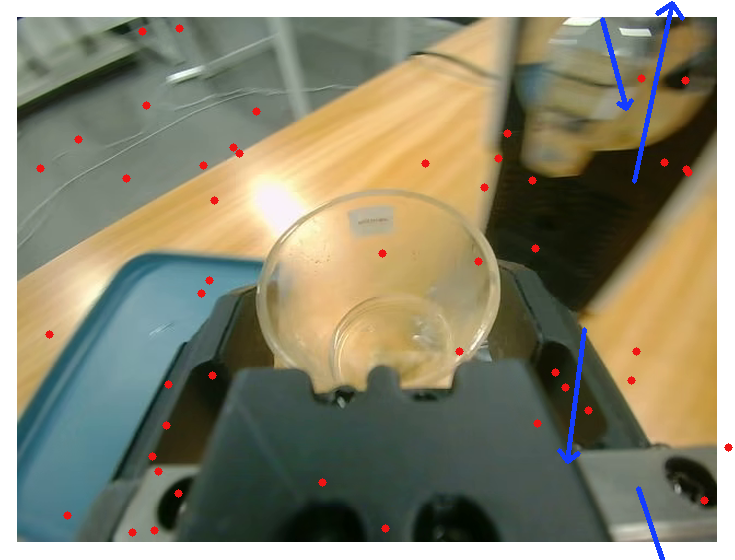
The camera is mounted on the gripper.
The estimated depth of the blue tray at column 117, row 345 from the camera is 0.268 m.
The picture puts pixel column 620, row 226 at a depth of 0.166 m.
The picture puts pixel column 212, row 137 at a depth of 1.885 m.
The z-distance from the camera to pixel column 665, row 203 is 0.143 m.
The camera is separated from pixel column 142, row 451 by 0.061 m.
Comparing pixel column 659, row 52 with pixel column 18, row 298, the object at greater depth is pixel column 18, row 298.
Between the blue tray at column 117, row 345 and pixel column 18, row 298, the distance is 0.144 m.
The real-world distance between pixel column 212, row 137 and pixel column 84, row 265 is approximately 1.923 m.
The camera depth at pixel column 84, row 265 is 0.323 m.
